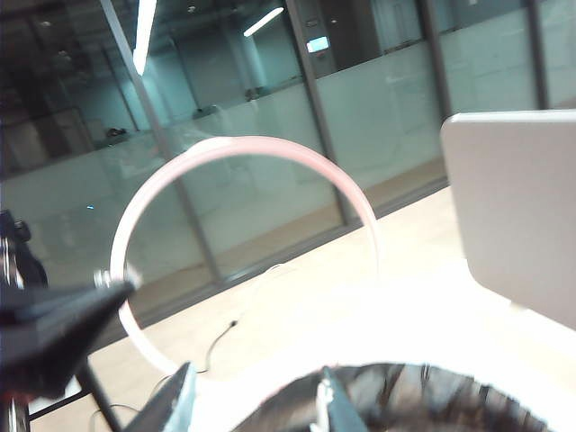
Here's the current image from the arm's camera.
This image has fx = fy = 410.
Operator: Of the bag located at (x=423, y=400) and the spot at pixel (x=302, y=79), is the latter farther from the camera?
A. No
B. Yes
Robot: B.
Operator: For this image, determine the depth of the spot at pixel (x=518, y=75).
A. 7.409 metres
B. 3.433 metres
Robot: B.
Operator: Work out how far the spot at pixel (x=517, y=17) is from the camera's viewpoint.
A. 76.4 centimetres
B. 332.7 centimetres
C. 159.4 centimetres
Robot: B.
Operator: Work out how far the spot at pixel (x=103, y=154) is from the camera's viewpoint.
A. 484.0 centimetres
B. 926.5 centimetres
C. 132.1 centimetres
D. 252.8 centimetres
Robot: D.
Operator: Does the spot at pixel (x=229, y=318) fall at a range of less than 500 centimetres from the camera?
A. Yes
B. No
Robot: A.
